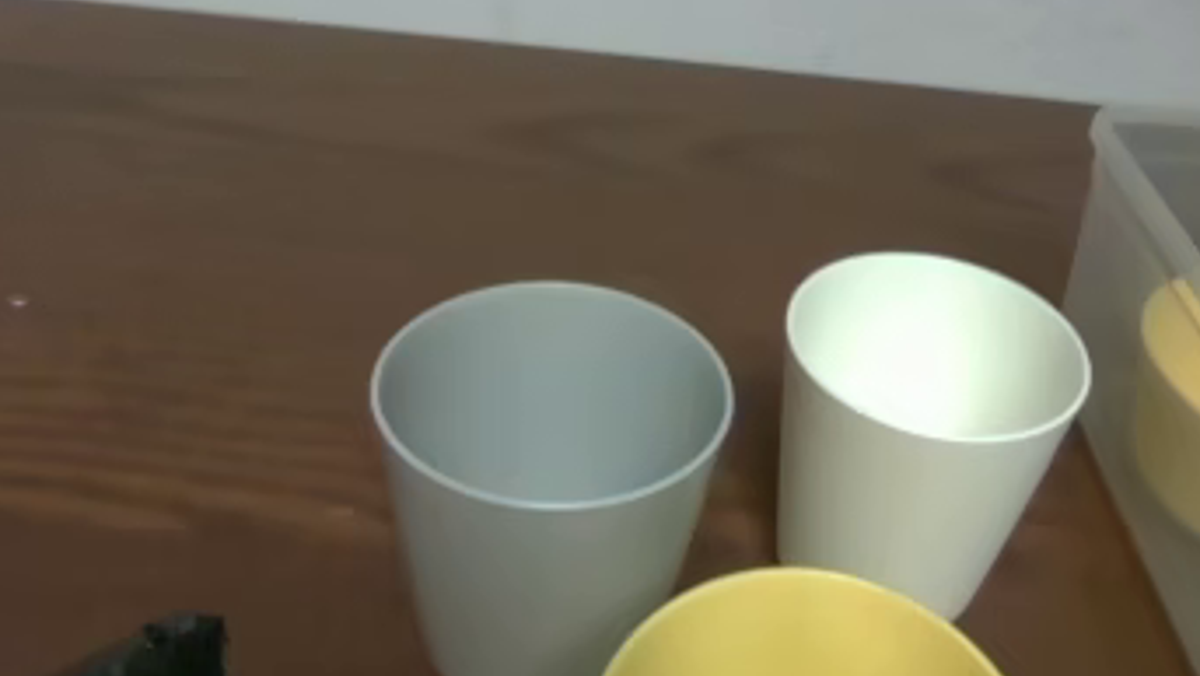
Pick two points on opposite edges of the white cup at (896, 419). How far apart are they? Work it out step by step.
Real size ~ 6.3 cm
Edges: (789, 384), (1045, 469)
Apparent size = sqrt((1045 - 789)**2 + (469 - 384)**2) = 270 px
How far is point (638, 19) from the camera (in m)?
0.590
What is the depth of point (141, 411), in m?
0.341
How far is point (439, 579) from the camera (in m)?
0.247
